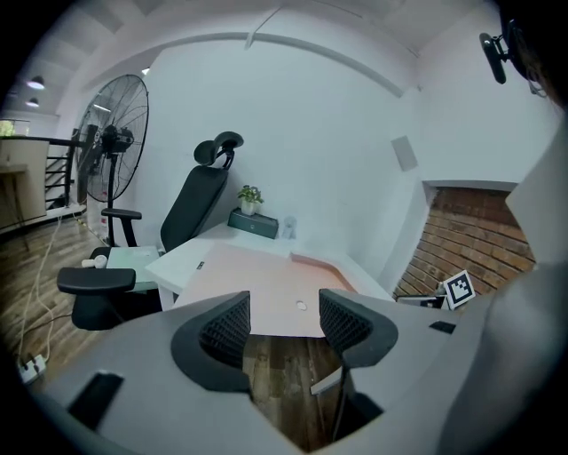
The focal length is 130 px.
Question: From the camera's point of view, is the point at x=319, y=167 more than 140 cm away? Answer yes or no.
Answer: no

Question: How far from the camera would you say the point at x=374, y=195 is, in cm?
Answer: 77.4 cm

Question: Quick one: depth of the point at x=164, y=185, in cm?
Answer: 69.4 cm

Question: So is the point at x=335, y=211 further from the camera than 40 cm, would you say? Answer yes or no.
Answer: yes

Question: Depth reading at the point at x=264, y=195, in cm?
Answer: 74.9 cm

Question: What is the distance between the camera and the point at x=295, y=226, in cm?
Answer: 79.4 cm

